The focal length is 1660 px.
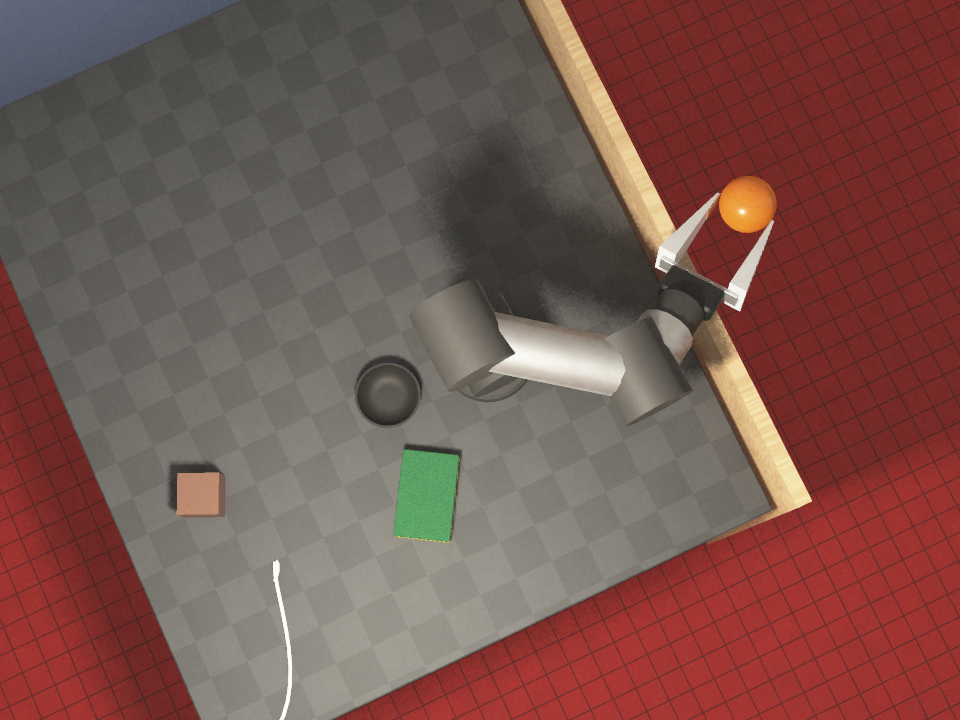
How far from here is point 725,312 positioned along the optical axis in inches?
117.17

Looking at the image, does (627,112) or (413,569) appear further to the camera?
(627,112)

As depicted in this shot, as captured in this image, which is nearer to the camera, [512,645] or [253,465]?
[253,465]

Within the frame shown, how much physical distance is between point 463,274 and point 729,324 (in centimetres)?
90.1

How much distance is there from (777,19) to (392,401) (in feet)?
4.275

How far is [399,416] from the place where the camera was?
2167mm

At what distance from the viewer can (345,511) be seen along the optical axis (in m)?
2.155

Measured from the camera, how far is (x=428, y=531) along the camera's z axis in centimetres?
212.2

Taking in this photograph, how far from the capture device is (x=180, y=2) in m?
2.191

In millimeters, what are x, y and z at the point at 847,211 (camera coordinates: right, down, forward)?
(664, -268, 3005)

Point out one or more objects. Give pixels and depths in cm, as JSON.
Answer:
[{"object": "cube", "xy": [200, 495], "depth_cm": 210.7}]

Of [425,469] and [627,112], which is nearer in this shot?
[425,469]

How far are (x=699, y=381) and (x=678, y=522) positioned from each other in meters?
0.187

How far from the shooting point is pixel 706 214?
209.9 cm

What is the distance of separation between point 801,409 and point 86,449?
1.334 meters

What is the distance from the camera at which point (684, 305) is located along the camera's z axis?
2.003 m

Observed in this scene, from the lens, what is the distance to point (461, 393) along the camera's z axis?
217.1 cm

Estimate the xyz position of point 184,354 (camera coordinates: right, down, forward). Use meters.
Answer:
(-0.389, -0.007, 2.190)
